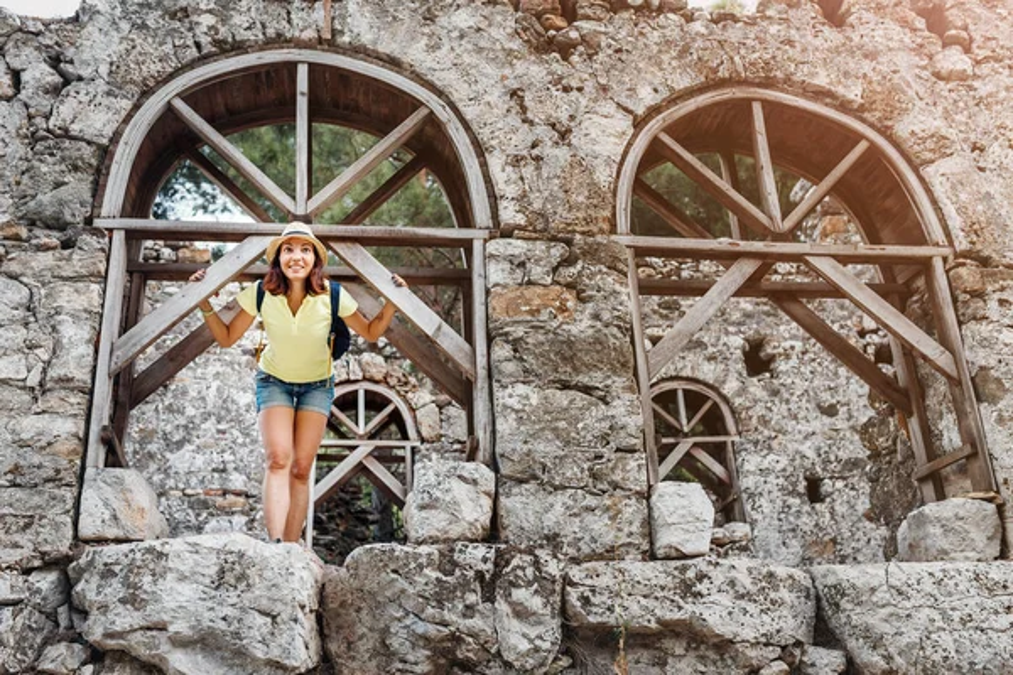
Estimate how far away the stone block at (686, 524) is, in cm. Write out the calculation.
Edge pixels: (682, 481), (682, 558)
Real span ≈ 33.6 cm
Apparent span = 558 - 481 = 77 px
Focal length ≈ 880 px
Distance from the camera = focal length × real span / apparent span = 880 × 33.6 / 77 = 384.0 cm
